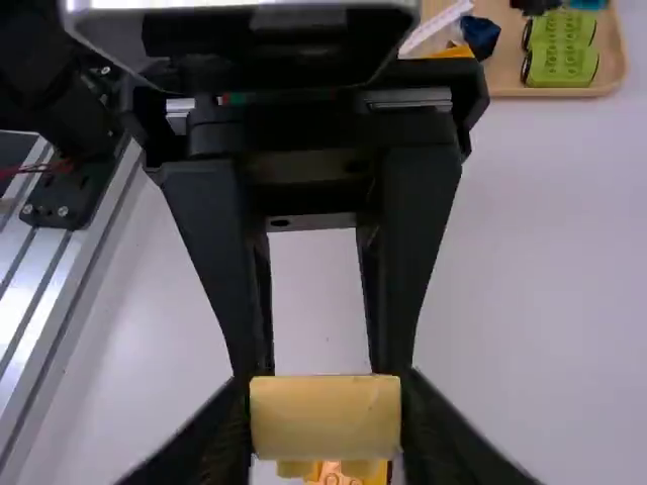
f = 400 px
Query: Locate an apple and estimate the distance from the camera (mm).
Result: apple not found
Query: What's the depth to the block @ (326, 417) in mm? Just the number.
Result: 82
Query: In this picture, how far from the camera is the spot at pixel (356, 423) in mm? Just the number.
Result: 82
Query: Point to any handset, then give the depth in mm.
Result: handset not visible
